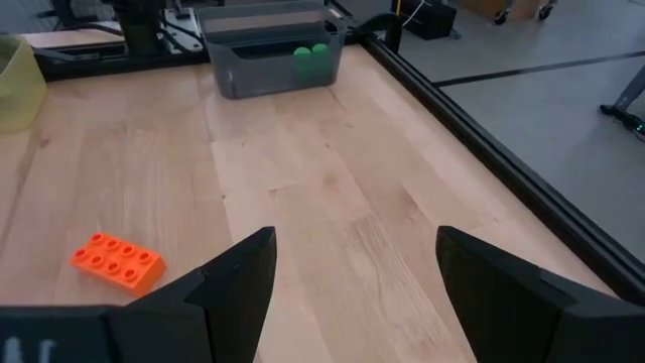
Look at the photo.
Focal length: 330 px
Q: Are the gripper fingertips closer than 40 centimeters to the orange block at pixel (113, 258)? (yes/no)
A: yes
